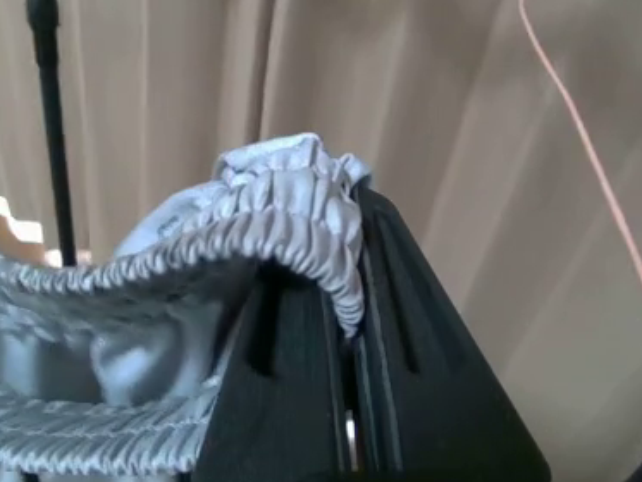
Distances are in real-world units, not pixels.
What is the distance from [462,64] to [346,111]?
169 mm

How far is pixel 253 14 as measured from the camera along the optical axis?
711 mm

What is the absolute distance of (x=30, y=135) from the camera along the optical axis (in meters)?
1.02

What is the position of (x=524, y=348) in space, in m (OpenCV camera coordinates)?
(0.283, 0.150, 0.801)

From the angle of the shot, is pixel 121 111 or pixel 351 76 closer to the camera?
pixel 351 76

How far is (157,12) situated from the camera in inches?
28.92

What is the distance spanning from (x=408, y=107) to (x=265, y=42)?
20.9 cm

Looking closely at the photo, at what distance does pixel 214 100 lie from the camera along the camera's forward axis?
0.81 metres

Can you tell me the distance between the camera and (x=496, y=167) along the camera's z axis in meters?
0.69

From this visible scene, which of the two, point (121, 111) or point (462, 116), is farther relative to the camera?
point (121, 111)

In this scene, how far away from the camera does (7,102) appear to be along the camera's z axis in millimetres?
989

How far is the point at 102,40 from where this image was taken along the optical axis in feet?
2.79

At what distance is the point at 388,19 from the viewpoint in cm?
65.2

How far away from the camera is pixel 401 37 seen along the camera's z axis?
647 millimetres

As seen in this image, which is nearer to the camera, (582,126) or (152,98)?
(582,126)

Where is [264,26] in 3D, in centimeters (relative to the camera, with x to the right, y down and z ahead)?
(-7.4, -27.6, 71.3)

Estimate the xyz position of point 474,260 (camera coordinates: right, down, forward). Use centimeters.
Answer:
(20.6, 2.7, 77.1)

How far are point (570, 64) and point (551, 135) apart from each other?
0.262 feet

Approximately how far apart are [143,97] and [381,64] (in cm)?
36.5

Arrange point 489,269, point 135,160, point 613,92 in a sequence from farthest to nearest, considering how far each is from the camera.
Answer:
point 135,160 > point 489,269 > point 613,92

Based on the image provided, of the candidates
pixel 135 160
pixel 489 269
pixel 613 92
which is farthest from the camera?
pixel 135 160

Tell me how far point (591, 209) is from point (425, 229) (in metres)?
0.21

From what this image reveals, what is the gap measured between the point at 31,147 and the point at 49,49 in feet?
1.85
